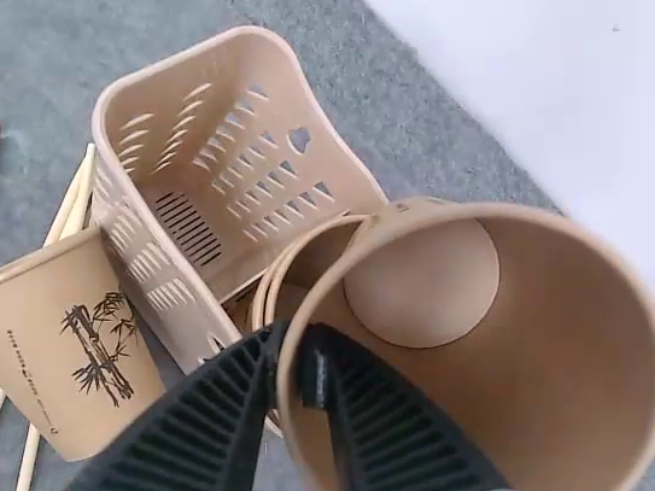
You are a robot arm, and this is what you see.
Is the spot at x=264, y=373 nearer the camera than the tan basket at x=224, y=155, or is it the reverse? spot at x=264, y=373
